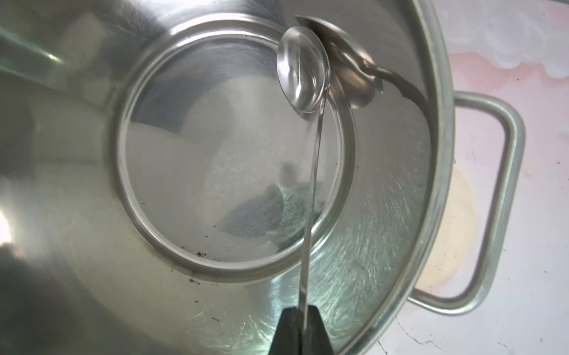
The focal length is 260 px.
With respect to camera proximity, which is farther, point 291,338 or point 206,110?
point 206,110

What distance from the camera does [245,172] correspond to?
0.930 feet

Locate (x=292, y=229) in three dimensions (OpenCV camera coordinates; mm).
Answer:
(9, 53, 281)

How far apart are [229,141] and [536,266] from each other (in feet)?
1.23

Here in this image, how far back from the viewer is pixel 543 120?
0.917ft

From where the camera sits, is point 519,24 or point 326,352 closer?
point 326,352

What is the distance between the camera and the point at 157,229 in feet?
0.93

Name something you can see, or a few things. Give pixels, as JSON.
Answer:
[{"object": "ladle", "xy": [302, 76]}]

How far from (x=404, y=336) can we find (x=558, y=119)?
11.56 inches

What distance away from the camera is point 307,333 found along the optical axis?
79mm

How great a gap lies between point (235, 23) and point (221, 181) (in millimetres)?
153

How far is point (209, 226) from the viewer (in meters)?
0.28

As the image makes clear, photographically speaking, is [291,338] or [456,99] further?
[456,99]

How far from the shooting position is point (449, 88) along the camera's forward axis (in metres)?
0.11

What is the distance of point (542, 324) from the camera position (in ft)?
0.93

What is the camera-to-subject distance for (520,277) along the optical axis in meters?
0.28

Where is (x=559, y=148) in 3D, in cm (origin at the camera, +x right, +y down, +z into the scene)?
(31.9, -3.1, 28.0)

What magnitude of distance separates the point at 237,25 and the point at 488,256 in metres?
0.28
